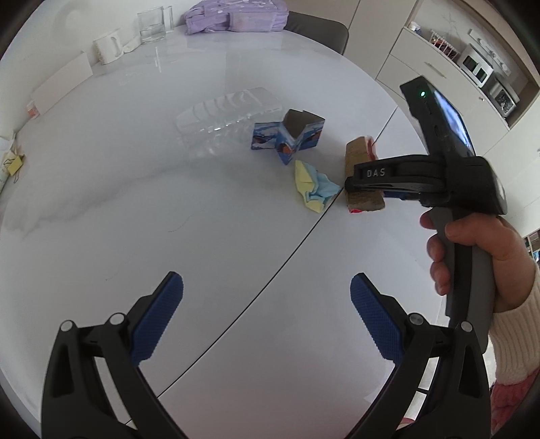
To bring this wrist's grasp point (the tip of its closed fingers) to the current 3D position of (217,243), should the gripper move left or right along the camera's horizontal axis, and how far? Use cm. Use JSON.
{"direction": "left", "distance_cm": 4.8}

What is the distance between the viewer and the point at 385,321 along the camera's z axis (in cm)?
7.1

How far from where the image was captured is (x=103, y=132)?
0.240 m

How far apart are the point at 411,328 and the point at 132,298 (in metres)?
0.221

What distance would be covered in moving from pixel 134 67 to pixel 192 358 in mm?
588

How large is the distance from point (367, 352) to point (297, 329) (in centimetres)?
9.0

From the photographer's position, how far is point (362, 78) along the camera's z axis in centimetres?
41.1

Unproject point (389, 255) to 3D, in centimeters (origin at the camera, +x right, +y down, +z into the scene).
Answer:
(15.2, 4.2, 22.4)

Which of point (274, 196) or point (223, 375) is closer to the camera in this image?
point (223, 375)

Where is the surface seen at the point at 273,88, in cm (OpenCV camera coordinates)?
(1.2, -23.4, 31.8)

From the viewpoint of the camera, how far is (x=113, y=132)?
0.792 feet

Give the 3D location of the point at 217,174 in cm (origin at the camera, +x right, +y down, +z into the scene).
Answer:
(-5.6, -5.4, 23.2)

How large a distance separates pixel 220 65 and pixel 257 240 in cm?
37.6

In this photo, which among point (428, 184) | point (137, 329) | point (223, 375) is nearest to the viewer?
point (137, 329)

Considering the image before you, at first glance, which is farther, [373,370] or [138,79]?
[138,79]

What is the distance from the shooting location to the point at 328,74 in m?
0.378

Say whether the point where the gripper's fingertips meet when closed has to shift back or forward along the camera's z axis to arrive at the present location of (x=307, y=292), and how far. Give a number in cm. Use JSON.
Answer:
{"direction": "forward", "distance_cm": 6.5}

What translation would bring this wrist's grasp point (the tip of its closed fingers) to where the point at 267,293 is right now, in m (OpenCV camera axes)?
(0.001, 0.034, 0.059)

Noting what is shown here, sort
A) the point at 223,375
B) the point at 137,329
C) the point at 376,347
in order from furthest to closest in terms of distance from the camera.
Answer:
1. the point at 376,347
2. the point at 223,375
3. the point at 137,329

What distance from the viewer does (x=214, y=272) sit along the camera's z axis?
0.191 metres

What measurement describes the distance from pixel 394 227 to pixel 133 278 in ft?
1.032

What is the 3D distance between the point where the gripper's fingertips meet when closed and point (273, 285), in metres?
0.069

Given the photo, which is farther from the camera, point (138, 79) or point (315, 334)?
point (138, 79)

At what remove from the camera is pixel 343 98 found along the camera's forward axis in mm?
340

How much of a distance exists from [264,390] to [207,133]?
0.306 metres

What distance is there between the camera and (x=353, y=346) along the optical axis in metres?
0.178

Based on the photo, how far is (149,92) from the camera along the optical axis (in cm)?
28.6
